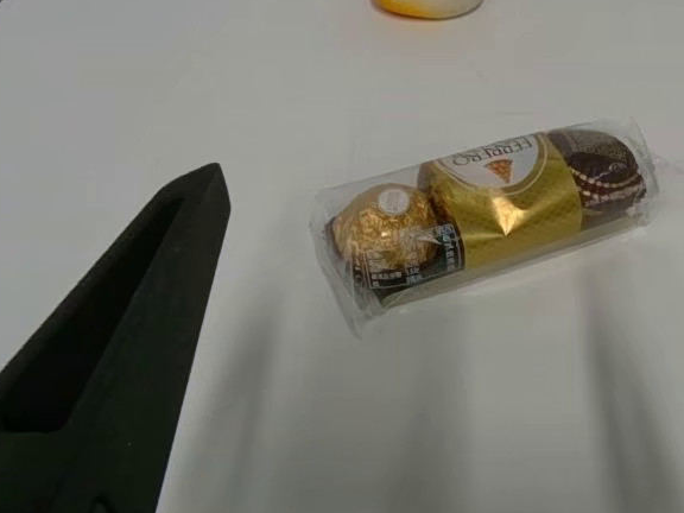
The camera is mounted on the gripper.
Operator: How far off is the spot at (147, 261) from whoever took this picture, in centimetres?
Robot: 10 cm
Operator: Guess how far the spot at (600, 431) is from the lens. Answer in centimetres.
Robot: 21 cm
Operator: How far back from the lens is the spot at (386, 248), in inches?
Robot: 10 in
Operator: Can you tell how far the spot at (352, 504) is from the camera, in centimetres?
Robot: 20 cm
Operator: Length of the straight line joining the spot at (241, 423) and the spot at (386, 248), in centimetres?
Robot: 7 cm
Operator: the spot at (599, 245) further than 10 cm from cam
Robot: Yes
